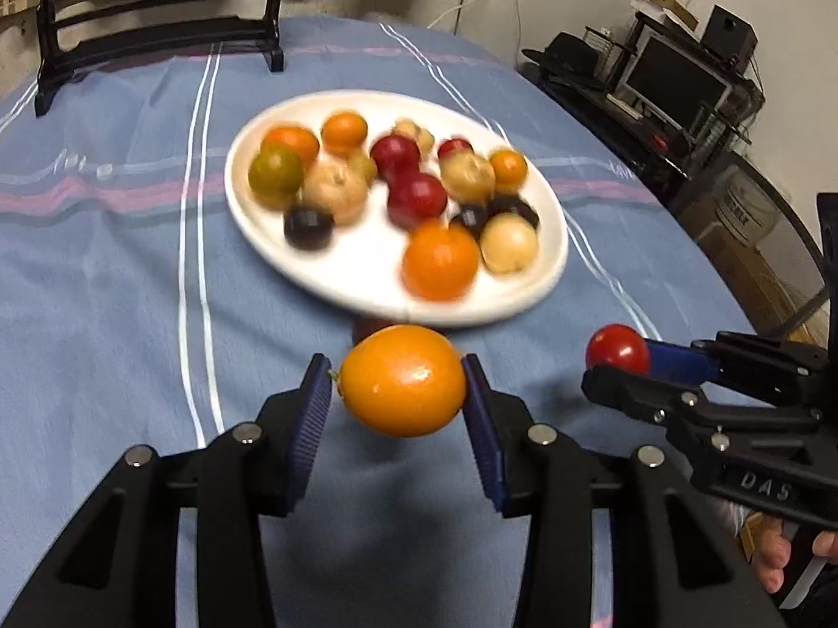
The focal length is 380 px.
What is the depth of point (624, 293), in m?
0.276
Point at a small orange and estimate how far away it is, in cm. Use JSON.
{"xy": [401, 381], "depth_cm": 9.8}
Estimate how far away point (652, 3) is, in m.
0.885
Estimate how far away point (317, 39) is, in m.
0.510
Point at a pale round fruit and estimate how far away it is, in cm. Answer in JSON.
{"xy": [510, 244], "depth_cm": 23.4}
